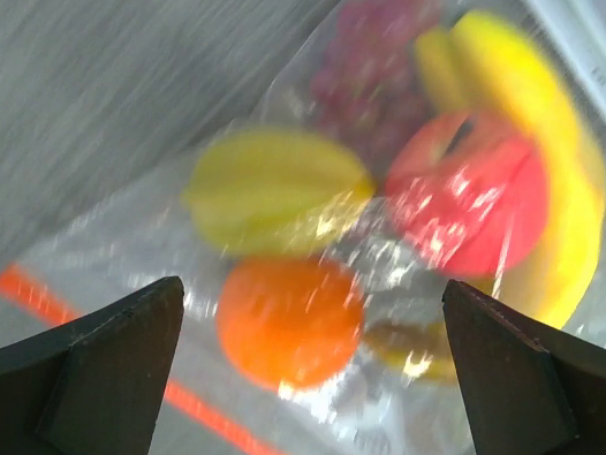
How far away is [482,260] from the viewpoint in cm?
19.7

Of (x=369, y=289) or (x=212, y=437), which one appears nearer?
(x=369, y=289)

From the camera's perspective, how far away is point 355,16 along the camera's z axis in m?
0.242

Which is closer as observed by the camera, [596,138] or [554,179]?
[554,179]

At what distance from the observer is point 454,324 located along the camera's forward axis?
0.447 ft

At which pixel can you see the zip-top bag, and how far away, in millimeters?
(330, 234), 209 millimeters

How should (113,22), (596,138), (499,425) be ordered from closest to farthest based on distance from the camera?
(499,425), (113,22), (596,138)

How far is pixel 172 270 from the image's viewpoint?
27.3 centimetres

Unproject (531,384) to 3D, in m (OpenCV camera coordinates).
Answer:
(0.045, 0.031, 0.086)

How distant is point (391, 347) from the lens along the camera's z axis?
221 millimetres

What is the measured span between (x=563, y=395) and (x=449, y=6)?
8.92 inches

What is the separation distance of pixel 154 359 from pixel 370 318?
12.0 centimetres

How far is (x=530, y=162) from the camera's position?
0.188m

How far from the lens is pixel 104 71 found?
245 millimetres

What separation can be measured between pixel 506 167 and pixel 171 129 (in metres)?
0.174

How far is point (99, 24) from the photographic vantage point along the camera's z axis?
0.786 ft

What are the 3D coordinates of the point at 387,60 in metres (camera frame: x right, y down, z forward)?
(0.047, -0.092, 0.248)

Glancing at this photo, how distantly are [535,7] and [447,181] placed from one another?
0.133 metres
